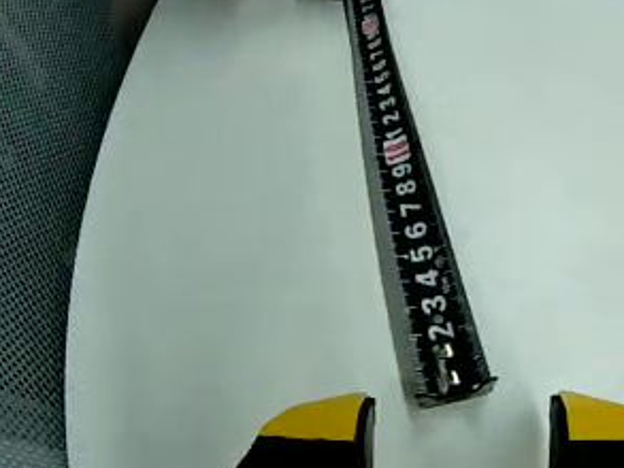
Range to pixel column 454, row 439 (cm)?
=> 13.7 cm
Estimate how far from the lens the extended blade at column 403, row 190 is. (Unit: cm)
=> 17.1 cm
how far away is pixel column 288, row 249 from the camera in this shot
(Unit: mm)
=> 186 mm
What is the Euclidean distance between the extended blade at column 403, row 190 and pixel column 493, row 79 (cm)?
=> 8.8 cm
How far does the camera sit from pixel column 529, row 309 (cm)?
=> 14.9 cm
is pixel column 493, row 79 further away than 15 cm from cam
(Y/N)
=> Y
